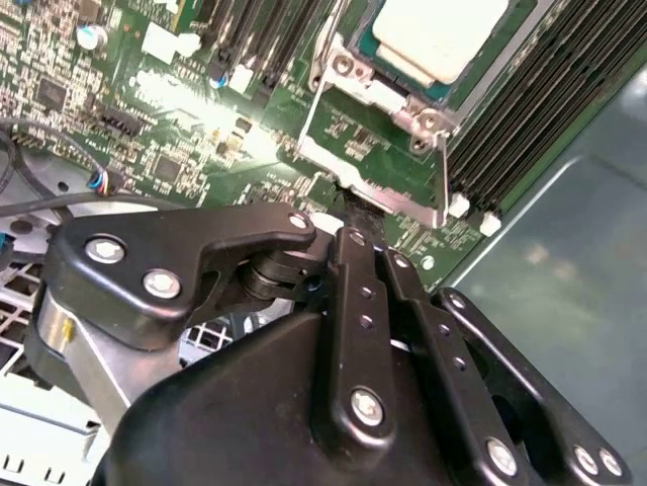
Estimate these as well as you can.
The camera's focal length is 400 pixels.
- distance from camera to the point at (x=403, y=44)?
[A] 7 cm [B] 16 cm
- [B]
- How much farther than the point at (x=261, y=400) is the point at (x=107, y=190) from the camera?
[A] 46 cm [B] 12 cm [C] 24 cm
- [B]
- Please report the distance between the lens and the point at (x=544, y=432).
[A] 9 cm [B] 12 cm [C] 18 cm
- [A]
